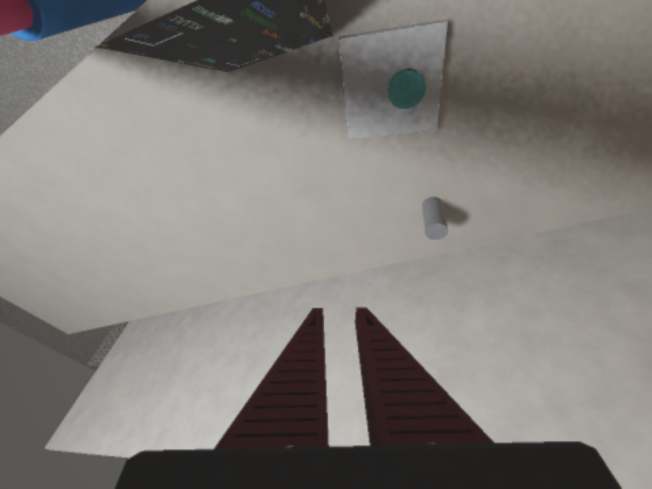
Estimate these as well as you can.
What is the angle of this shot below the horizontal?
Around 45°.
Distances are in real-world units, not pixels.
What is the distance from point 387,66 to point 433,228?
Around 234 mm.
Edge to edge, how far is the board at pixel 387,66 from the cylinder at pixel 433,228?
Around 120 mm.
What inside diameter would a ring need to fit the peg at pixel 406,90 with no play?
Around 45 mm.
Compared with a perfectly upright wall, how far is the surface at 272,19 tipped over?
Around 21°.
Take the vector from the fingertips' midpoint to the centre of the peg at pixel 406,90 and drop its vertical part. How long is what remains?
Around 49 mm.
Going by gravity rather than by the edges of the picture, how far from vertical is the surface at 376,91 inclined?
Around 90°.
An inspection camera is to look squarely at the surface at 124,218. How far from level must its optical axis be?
Around 90°.
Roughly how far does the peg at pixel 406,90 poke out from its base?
Around 10 mm.
